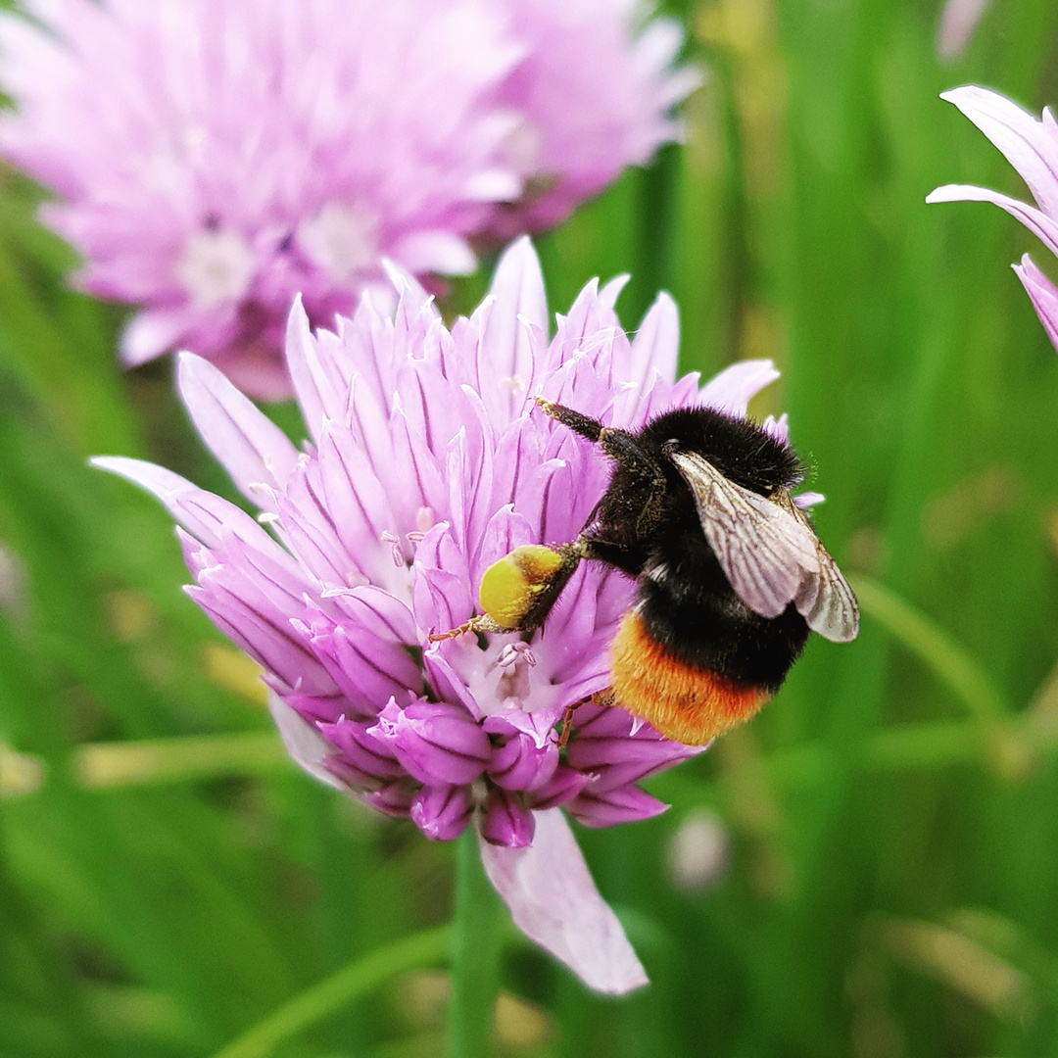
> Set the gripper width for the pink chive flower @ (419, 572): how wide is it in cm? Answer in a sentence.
The real width of the pink chive flower @ (419, 572) is roughly 3.2 cm.
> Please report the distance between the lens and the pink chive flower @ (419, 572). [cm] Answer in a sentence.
The scene depth at the pink chive flower @ (419, 572) is 7.3 cm.
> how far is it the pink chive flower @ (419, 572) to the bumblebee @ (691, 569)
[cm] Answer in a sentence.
The estimated distance from the bumblebee @ (691, 569) to the pink chive flower @ (419, 572) is 1.1 cm.
